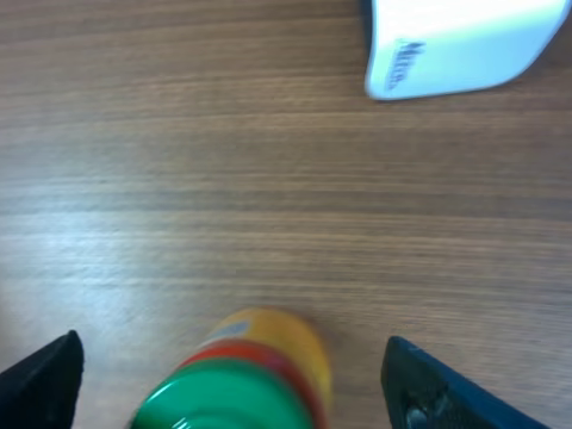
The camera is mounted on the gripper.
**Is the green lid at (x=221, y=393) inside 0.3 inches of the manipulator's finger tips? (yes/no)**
no

